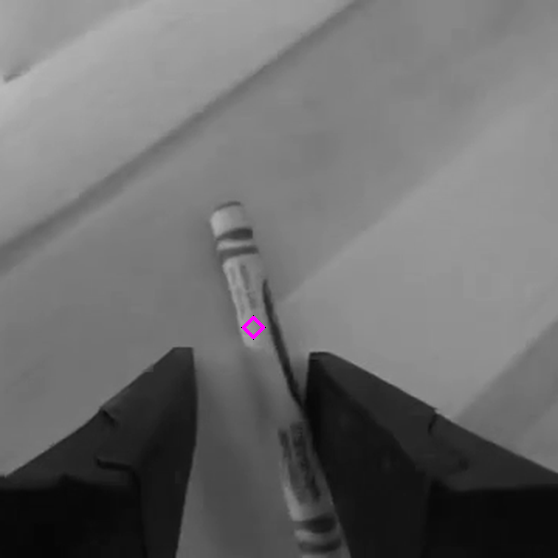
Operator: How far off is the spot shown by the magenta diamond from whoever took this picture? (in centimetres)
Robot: 8.3 centimetres
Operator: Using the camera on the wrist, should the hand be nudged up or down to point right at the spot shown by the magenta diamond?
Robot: up
